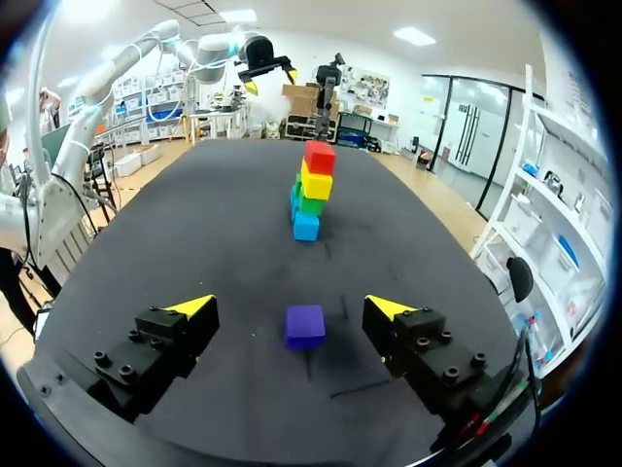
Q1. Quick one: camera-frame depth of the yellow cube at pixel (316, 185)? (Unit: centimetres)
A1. ~25.5 centimetres.

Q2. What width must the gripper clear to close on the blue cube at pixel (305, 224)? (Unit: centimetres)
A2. ~3.4 centimetres.

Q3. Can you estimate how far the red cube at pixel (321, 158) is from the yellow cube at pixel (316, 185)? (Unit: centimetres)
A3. ~3.5 centimetres.

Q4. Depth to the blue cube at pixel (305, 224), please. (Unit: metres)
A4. ~0.272 metres.

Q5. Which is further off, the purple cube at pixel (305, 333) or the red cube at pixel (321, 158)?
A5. The red cube.

